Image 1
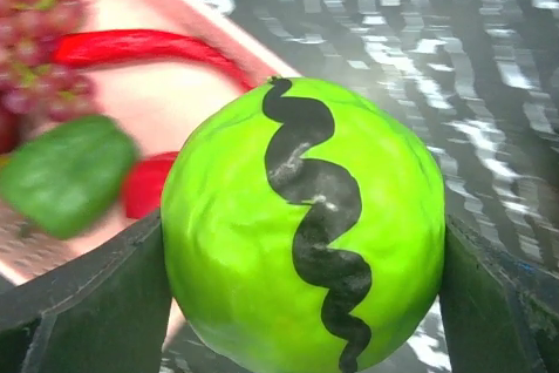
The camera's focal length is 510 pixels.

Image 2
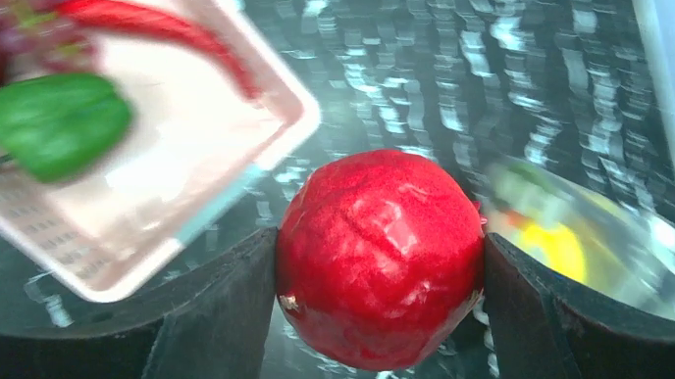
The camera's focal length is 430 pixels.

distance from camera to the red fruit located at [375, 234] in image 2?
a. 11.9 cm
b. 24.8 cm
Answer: a. 11.9 cm
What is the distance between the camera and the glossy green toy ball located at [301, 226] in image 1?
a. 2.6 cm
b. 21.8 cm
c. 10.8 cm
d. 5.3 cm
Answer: c. 10.8 cm
